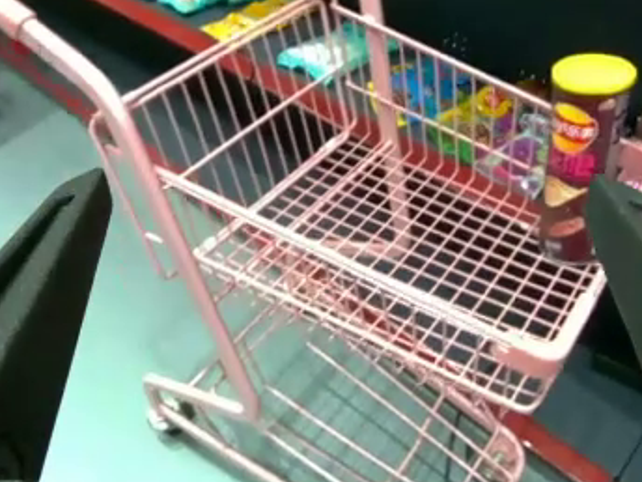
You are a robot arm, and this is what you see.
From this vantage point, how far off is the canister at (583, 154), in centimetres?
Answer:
57.0
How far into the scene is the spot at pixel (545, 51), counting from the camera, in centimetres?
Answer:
102.7
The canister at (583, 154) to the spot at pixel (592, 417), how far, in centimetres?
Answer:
67.0
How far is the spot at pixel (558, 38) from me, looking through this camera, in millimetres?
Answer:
1004
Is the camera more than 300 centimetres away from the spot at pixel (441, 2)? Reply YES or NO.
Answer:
NO
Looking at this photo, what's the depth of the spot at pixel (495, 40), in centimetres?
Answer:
108.3
